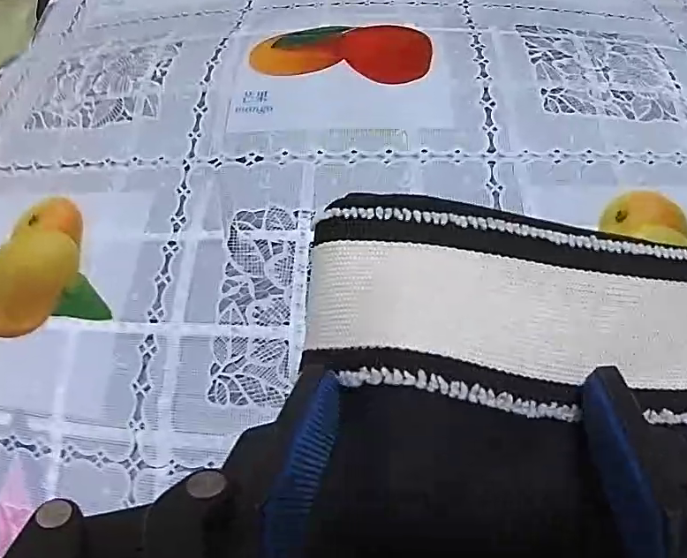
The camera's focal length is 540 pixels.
> is the spot at pixel (392, 318) nearer to camera compared to the spot at pixel (147, 180)
Yes or no?
Yes.
> What's farther from the viewpoint: the spot at pixel (539, 237) or the spot at pixel (448, 520)?
The spot at pixel (539, 237).
> Along the viewing direction, how far away is the spot at pixel (612, 478)?
~8.5 cm.
> distance camera the spot at pixel (667, 354)
~11.1 cm.
